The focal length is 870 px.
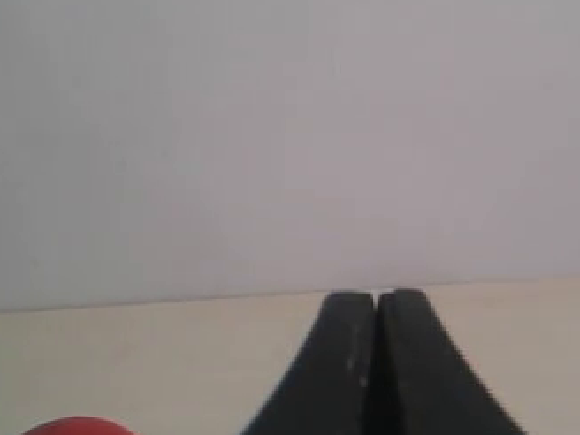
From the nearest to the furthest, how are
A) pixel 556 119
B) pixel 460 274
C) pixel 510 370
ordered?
pixel 510 370 → pixel 556 119 → pixel 460 274

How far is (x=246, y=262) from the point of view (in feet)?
2.427

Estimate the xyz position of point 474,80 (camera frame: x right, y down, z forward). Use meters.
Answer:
(0.140, -0.103, 0.645)

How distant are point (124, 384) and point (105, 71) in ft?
0.785

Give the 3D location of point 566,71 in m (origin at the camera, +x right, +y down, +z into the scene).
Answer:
(0.206, -0.108, 0.630)

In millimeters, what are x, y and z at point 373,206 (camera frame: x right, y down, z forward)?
(67, -9, 700)

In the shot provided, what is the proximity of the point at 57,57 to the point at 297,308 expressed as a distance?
0.908 feet

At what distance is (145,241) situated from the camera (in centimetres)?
74.9

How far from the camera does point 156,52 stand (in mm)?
684

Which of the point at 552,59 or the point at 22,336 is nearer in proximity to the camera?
the point at 552,59

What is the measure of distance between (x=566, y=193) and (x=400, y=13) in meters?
0.191

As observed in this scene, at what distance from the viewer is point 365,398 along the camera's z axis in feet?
0.305

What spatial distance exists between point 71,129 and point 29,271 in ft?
0.447

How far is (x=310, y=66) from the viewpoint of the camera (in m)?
0.665

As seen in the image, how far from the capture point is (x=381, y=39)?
25.45 inches

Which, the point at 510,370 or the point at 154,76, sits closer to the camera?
the point at 510,370

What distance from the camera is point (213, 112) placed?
2.278 feet

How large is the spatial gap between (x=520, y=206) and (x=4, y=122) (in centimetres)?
42.2

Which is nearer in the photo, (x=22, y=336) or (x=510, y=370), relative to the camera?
(x=510, y=370)

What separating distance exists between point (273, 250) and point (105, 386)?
6.62 inches

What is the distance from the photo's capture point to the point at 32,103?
0.720m

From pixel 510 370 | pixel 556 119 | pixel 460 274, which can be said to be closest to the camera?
pixel 510 370

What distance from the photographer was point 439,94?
2.146ft
